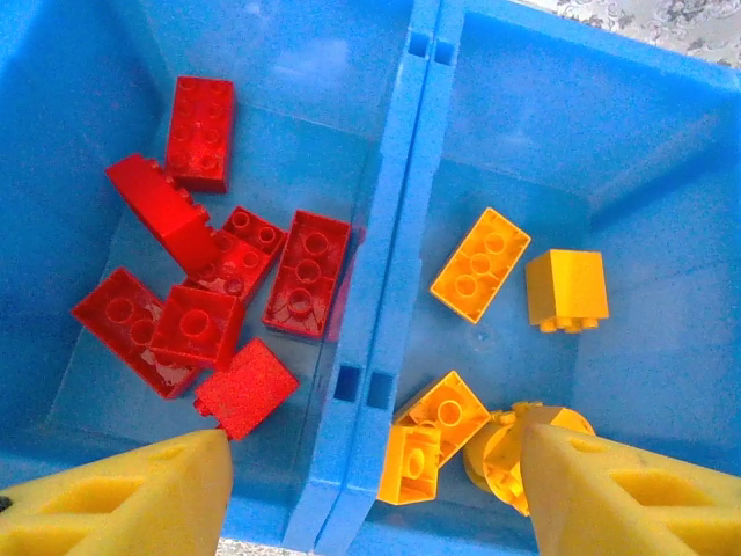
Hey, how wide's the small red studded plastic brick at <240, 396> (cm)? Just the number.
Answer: 3.9
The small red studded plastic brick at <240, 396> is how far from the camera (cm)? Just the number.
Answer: 21.1
